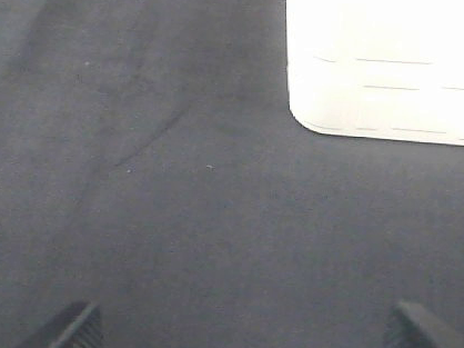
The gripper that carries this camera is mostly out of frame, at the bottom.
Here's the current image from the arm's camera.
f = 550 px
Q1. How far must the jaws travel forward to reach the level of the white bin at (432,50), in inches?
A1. Approx. 9.2 inches.

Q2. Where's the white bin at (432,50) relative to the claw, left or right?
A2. Right.

